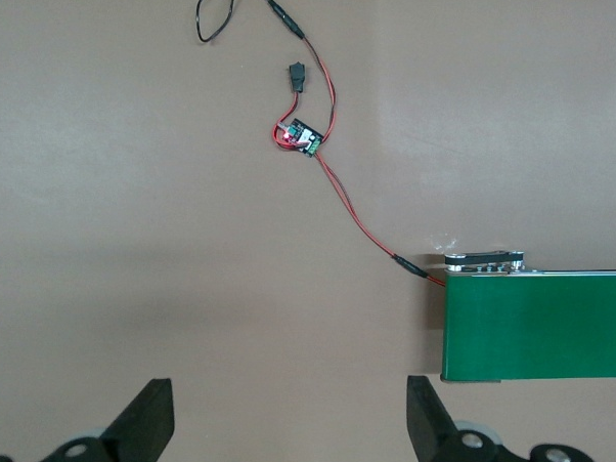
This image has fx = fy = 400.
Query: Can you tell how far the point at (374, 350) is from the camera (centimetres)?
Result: 60.7 centimetres.
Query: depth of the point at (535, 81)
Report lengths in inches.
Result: 22.2 inches.
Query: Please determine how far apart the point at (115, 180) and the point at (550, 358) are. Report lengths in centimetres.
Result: 66.3 centimetres.
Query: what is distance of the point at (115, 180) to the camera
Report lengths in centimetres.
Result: 57.4 centimetres.
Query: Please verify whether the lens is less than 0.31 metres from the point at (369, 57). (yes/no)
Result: No.
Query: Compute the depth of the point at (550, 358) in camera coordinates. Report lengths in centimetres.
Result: 53.8 centimetres.
